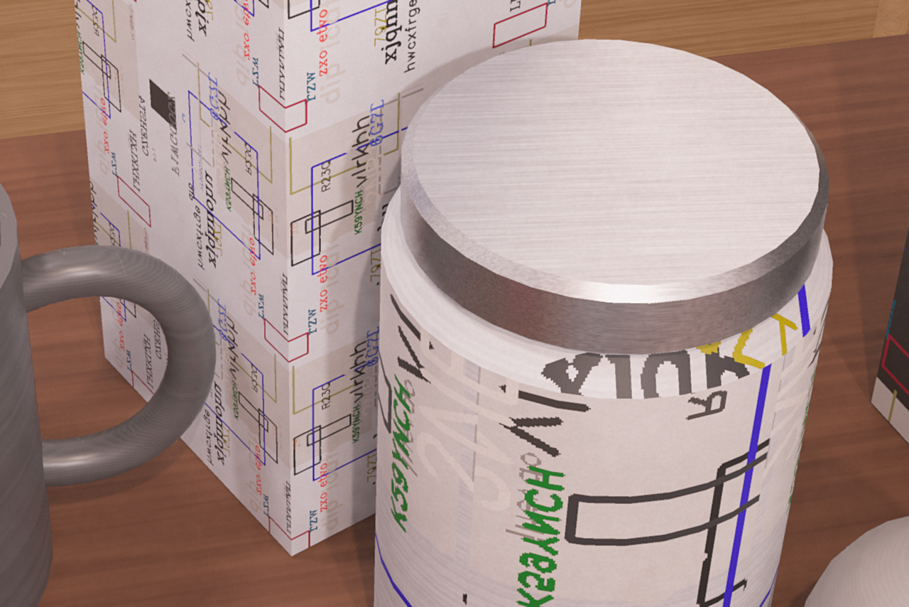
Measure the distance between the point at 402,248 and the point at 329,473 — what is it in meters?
0.091

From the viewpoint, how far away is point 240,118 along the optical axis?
0.420 m

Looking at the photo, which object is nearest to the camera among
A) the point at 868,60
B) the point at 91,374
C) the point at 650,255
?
the point at 650,255

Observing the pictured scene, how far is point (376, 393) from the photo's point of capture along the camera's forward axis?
0.467 metres

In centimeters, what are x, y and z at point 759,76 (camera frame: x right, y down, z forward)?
(8.3, -6.2, 62.1)

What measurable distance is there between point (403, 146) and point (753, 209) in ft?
0.200

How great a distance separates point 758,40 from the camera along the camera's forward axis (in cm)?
211.9

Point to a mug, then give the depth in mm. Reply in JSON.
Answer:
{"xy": [97, 450], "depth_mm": 467}

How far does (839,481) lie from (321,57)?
170mm

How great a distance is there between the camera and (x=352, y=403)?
18.25 inches

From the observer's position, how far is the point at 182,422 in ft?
1.526

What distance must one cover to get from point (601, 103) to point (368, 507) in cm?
12.5

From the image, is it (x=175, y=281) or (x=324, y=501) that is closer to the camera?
(x=175, y=281)

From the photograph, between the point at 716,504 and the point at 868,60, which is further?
the point at 868,60

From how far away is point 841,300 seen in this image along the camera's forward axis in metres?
0.551

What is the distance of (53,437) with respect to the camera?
1.657ft

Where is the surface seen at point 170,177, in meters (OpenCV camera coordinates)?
(-0.057, -0.025, 0.456)

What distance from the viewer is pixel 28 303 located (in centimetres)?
43.5
